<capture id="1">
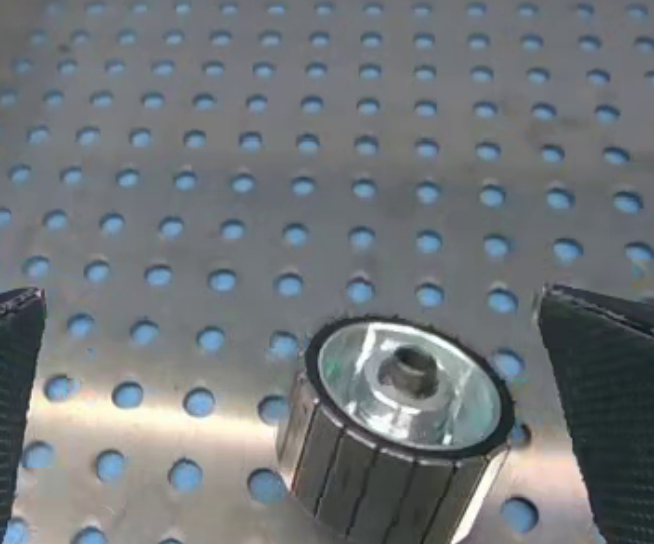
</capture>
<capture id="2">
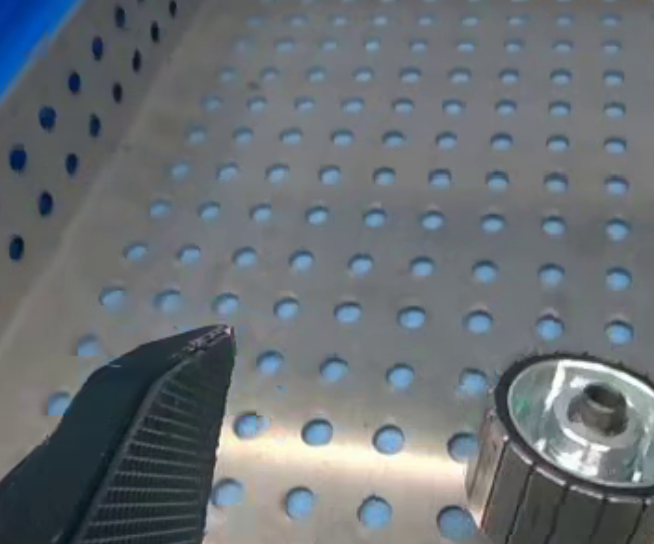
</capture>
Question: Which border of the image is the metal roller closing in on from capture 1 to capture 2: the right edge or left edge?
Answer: right edge

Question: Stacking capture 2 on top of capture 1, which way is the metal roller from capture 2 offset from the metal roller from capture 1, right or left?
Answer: right

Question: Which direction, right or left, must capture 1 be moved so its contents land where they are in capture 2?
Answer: right

